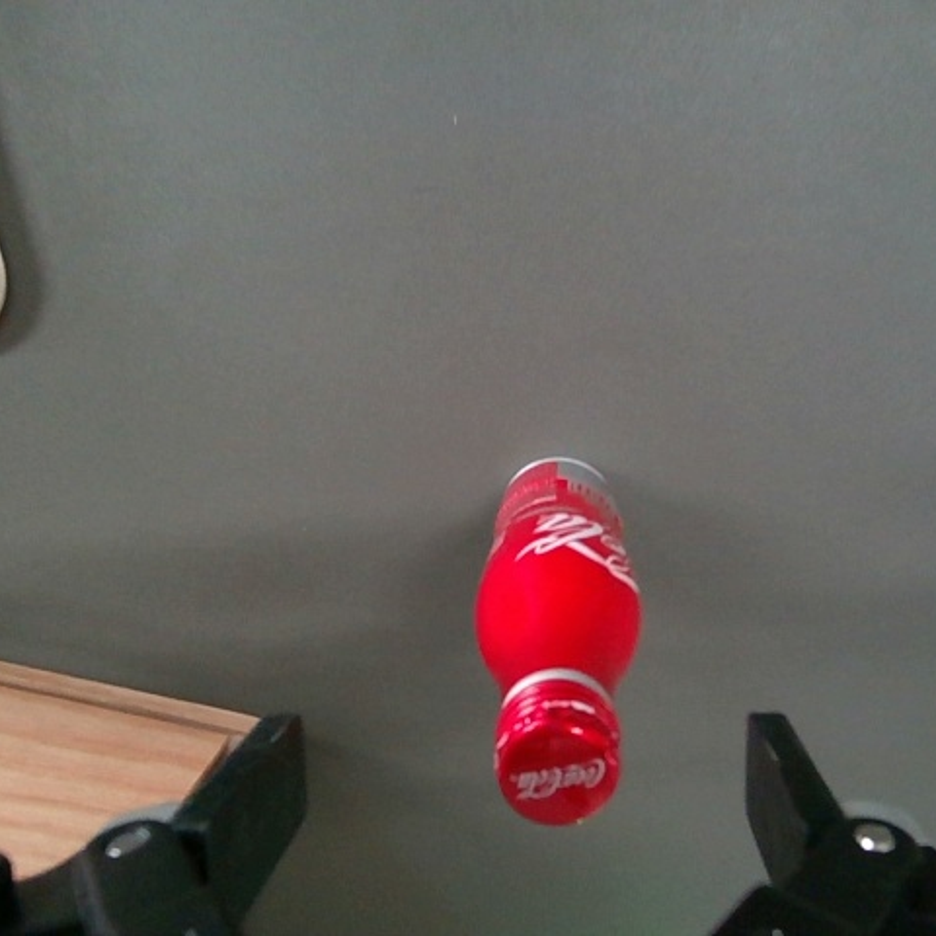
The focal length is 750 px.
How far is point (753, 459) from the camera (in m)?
0.34
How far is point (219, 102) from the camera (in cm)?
29.5
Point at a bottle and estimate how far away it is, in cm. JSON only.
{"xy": [558, 595], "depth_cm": 19.8}
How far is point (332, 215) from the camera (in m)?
0.31
